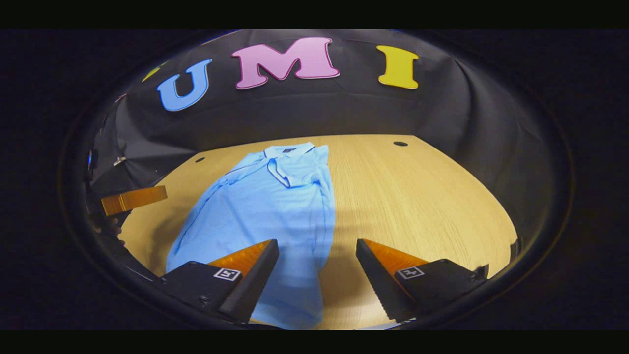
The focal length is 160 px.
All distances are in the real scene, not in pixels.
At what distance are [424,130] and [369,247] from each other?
78.8 centimetres

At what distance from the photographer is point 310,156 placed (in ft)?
1.60

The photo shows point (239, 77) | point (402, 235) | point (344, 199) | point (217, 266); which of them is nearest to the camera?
point (217, 266)

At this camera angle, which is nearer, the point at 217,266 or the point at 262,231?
the point at 217,266

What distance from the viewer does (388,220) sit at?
0.24 meters

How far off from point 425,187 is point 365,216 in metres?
0.19

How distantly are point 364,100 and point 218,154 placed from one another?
69.7 centimetres

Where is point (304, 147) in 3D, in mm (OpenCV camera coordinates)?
(-37, -131, 536)

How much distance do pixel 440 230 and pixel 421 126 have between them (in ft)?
2.15

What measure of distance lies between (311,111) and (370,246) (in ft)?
1.97

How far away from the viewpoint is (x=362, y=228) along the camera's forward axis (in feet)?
0.77

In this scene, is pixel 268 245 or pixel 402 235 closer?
pixel 268 245

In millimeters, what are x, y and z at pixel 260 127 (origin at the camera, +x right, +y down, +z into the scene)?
(-245, -269, 630)

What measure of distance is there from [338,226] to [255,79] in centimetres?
61.7

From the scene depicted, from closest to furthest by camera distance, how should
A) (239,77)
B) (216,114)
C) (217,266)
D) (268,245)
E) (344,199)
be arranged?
(217,266) → (268,245) → (344,199) → (239,77) → (216,114)

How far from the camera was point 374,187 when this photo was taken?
0.33m

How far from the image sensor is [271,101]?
0.53 meters

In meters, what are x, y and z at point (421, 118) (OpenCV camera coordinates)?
(0.507, -0.340, 0.571)

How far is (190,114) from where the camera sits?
1.703 feet

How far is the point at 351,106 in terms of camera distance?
21.94 inches

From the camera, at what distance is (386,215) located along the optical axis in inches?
9.98

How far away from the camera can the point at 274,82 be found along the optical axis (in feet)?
1.52
